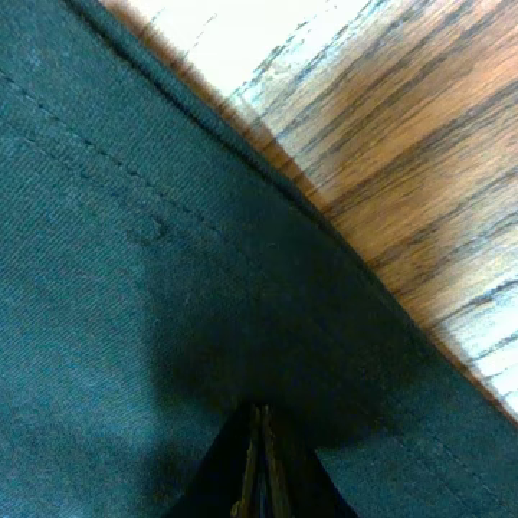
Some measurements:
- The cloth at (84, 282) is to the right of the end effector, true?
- No.
